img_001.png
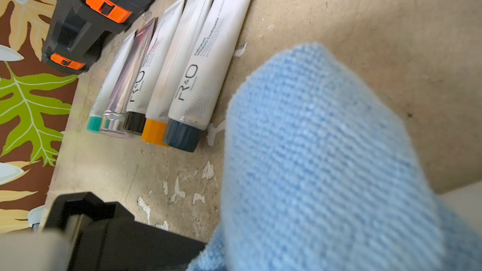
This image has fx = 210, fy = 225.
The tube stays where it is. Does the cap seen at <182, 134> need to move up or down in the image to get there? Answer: Up
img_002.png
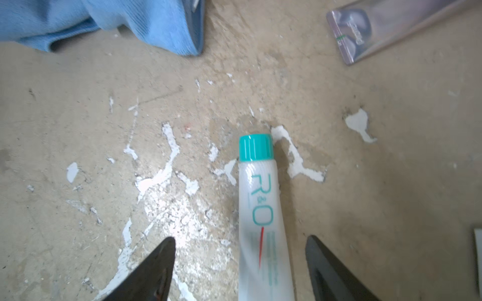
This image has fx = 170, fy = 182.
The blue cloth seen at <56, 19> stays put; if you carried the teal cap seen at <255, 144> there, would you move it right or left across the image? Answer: Left
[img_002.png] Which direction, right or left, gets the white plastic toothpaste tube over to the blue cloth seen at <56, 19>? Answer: Left
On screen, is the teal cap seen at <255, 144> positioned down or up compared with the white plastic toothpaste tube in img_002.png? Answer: Up
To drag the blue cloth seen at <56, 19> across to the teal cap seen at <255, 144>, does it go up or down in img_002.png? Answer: Down
